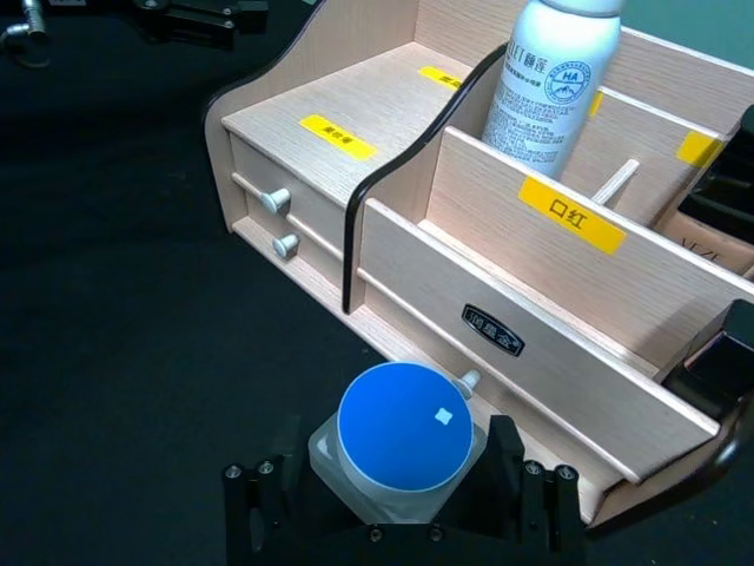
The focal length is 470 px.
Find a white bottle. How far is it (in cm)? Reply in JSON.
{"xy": [563, 40], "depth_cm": 18.2}
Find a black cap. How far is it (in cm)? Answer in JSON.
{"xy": [721, 201], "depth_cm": 18.4}
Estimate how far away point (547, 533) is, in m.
0.119
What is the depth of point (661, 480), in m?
0.165
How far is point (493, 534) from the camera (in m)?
0.211
